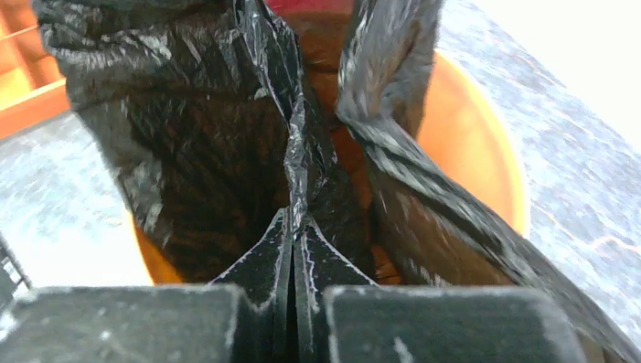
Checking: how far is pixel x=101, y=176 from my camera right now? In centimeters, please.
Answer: Its depth is about 44.6 centimeters.
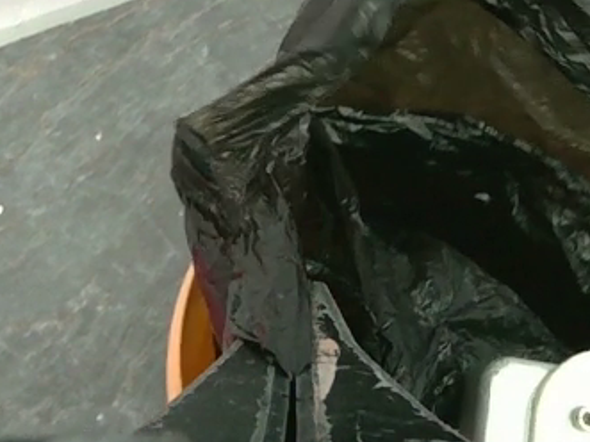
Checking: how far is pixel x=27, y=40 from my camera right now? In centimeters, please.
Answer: Its depth is about 65.9 centimeters.
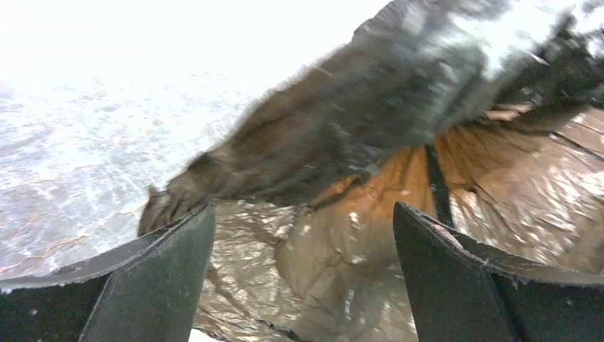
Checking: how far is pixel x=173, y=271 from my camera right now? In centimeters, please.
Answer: Its depth is about 10.2 centimeters.
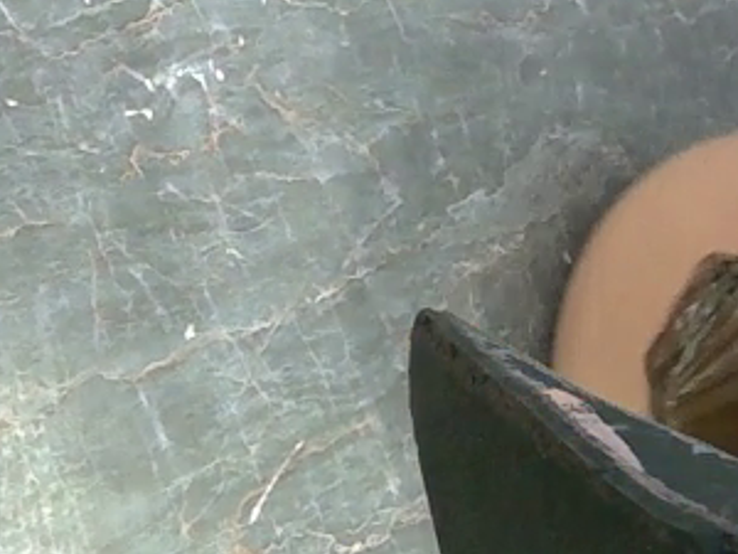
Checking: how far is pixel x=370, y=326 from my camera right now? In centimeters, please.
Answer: Its depth is about 39.3 centimeters.
